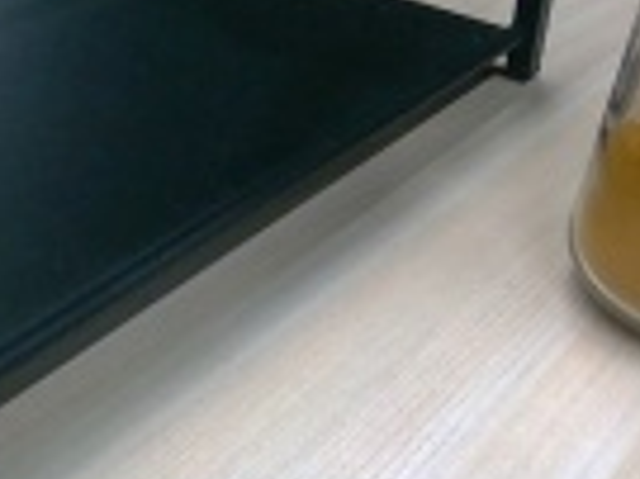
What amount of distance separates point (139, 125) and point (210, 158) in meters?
0.03

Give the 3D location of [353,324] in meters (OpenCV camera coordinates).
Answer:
(0.008, 0.020, 0.245)

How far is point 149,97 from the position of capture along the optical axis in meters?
0.31

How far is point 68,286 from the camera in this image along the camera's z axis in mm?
237

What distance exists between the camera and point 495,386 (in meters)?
0.23

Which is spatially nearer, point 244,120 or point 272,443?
point 272,443

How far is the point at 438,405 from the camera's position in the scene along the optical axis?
22.4 centimetres

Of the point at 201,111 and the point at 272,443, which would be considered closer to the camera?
the point at 272,443

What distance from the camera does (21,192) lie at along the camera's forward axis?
268mm

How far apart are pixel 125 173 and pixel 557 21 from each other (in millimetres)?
205

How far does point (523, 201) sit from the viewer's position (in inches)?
11.52

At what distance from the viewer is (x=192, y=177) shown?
0.908 ft

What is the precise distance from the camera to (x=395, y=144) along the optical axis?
31.8 centimetres

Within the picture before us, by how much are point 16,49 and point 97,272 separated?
126mm

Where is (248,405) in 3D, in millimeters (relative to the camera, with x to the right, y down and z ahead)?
(-15, 35, 221)

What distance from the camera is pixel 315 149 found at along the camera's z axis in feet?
0.92

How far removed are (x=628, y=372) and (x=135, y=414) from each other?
0.11 meters

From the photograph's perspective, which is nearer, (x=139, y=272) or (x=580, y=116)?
(x=139, y=272)

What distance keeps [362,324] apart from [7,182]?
0.336ft

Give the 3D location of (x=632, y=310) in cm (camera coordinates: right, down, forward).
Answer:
(7.2, 1.6, 23.6)

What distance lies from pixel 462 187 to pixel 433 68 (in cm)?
5.2
